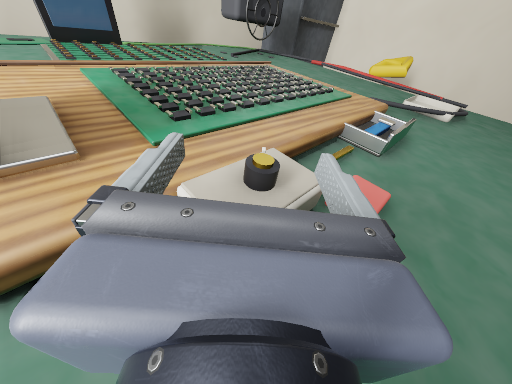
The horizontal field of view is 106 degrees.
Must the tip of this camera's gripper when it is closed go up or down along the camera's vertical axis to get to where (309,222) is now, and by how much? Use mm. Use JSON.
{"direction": "down", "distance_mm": 43}

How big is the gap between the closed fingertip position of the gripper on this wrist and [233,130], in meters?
0.168

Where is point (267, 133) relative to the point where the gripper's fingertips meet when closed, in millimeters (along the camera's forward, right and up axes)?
(159, 22, 66)

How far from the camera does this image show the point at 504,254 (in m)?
0.248

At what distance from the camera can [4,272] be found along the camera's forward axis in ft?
0.422

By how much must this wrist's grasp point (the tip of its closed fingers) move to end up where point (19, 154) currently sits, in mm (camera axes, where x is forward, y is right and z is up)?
(23, -222, 4)

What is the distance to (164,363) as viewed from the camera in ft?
0.120

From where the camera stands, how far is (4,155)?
0.180 m

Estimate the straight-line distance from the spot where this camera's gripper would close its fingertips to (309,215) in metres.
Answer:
0.095

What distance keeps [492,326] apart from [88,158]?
1.422ft

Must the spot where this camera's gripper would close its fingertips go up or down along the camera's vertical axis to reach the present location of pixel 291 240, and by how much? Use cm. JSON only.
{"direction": "down", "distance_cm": 4.8}

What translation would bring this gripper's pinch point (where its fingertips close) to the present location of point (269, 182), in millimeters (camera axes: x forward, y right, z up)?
(33, 16, -22)

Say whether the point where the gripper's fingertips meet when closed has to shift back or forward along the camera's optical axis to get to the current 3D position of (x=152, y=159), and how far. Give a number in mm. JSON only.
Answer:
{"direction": "back", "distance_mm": 45}

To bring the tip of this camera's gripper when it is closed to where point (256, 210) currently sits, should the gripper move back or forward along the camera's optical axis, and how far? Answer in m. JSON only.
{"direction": "back", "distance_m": 0.084}

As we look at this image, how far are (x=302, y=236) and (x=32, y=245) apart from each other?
0.618ft

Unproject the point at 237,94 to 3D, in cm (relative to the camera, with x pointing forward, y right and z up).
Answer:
(39.9, -3.8, 20.1)

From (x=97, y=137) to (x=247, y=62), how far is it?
26.73 inches

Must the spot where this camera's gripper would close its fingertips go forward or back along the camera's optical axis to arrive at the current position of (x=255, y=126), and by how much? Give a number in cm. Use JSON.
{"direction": "forward", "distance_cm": 17.3}

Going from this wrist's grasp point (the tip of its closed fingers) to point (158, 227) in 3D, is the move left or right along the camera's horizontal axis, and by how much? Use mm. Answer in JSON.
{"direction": "left", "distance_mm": 30}

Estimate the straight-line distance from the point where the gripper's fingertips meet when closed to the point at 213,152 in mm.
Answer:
110
